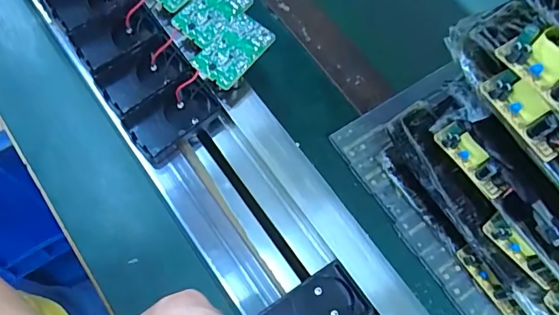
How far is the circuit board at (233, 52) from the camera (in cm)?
34.2
